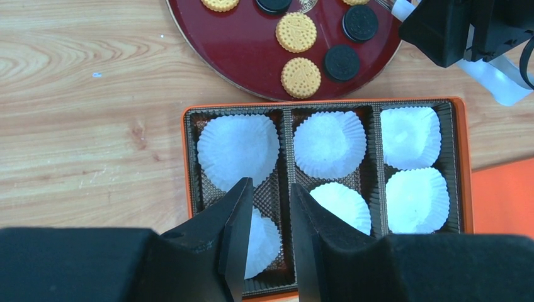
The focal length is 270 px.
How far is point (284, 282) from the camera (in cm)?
28.9
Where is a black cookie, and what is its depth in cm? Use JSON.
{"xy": [360, 20], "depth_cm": 33.7}
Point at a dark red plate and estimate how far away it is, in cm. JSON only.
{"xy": [230, 37], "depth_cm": 31.9}
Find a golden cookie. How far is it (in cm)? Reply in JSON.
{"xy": [295, 27], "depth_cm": 32.2}
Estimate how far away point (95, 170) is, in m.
0.294
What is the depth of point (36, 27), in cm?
28.5
